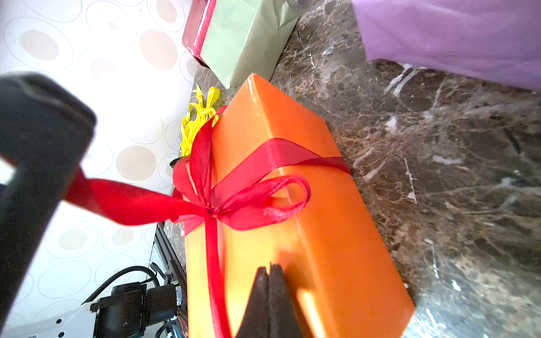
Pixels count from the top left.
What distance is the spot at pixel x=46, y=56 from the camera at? Roughly 17.5 inches
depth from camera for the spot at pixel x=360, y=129 Roughly 7.3 inches
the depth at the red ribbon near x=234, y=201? Roughly 4.8 inches
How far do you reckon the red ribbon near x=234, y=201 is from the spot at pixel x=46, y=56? Roughly 25.7 inches
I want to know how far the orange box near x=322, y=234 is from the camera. Roughly 4.0 inches
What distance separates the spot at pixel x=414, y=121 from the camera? Roughly 6.1 inches
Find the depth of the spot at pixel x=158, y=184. Roughly 25.4 inches
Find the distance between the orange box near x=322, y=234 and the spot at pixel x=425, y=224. Roughly 3.8 inches
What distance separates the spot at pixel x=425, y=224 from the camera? Roughly 5.5 inches
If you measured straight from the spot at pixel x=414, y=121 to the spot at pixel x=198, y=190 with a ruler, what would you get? Roughly 7.1 inches
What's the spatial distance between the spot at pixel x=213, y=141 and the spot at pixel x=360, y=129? Roughly 5.6 inches
